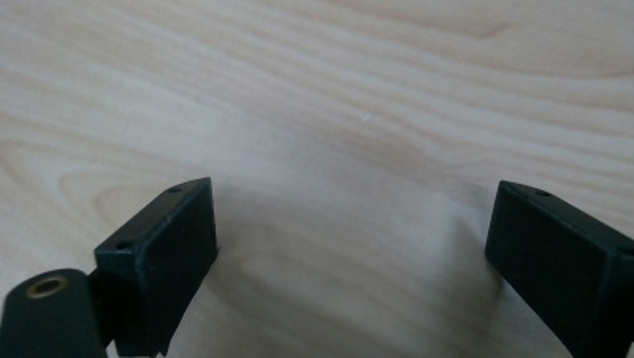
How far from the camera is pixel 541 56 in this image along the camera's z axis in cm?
13.4

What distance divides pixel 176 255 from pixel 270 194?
4.3 cm

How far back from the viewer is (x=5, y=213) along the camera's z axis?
10.8 cm

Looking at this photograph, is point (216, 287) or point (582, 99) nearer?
point (216, 287)

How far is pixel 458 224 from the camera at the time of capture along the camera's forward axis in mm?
106

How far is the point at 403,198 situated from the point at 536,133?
0.054m

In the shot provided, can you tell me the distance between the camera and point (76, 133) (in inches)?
4.73

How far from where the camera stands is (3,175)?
0.373 feet

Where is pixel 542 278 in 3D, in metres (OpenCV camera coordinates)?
(0.047, 0.021, 0.072)

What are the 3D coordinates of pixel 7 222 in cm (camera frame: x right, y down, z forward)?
(-9.7, 1.4, 10.7)

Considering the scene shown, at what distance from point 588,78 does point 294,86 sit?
0.364 feet

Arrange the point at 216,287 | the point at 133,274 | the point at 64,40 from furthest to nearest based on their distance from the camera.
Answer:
the point at 64,40
the point at 216,287
the point at 133,274

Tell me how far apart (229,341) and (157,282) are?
3.8 centimetres

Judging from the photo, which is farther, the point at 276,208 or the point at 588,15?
the point at 588,15

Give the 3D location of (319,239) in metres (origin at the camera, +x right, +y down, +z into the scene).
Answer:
(0.001, 0.018, 0.104)

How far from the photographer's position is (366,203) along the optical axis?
4.28 inches

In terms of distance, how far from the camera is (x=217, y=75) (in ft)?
0.429

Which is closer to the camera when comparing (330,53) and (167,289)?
(167,289)

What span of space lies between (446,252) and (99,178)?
11.3cm

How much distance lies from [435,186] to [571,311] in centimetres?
5.3

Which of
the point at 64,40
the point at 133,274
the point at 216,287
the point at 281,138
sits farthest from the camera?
the point at 64,40

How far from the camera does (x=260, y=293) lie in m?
0.098

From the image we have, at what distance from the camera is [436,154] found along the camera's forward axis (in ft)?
0.380
